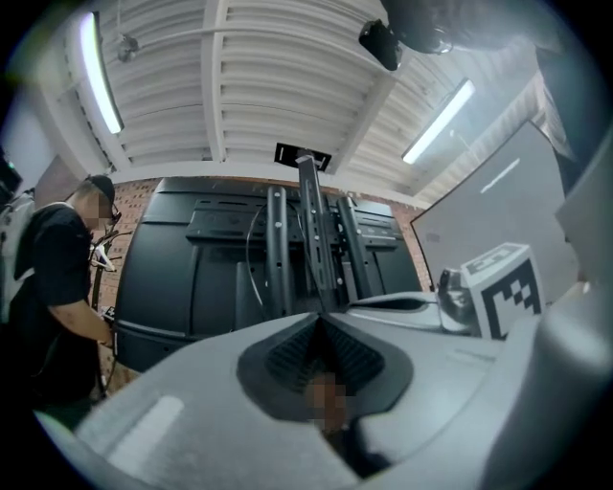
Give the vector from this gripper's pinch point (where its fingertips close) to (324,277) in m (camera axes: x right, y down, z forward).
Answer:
(0.022, 0.029, 0.239)

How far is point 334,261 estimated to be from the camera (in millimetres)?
415

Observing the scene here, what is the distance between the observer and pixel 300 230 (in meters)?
0.389

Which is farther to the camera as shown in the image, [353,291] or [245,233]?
[353,291]

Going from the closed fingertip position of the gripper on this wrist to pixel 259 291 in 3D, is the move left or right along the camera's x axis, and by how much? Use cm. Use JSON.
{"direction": "left", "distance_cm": 13.2}

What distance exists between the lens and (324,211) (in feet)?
1.453

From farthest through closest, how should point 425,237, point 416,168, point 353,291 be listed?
point 416,168 → point 425,237 → point 353,291

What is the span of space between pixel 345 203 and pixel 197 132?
75.01 inches

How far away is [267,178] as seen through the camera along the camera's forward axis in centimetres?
148.6

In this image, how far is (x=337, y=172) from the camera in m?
1.767

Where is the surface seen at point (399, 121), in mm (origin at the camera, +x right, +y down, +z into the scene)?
(1013, -1420, 1229)

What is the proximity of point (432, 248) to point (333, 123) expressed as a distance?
61.37 inches

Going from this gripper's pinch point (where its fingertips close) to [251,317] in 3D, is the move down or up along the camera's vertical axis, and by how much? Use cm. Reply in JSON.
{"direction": "down", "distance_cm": 11.2}

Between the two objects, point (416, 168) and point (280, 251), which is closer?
point (280, 251)

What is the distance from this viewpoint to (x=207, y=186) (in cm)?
45.8

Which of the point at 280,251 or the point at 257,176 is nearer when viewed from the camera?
the point at 280,251

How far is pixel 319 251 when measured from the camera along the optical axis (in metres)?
0.375

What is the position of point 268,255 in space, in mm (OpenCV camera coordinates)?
(-90, 24, 295)

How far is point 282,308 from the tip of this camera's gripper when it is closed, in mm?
169

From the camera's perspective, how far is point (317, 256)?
36.8 centimetres

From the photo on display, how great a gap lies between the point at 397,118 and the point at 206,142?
221.3cm

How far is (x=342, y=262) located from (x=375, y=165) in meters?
2.053

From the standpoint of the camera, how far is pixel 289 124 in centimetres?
129.9

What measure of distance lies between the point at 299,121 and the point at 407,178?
1928mm

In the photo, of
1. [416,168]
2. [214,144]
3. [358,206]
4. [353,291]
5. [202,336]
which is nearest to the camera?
[202,336]

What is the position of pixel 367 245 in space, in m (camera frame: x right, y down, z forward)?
(0.176, 0.006, 0.448)

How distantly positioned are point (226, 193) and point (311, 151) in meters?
0.388
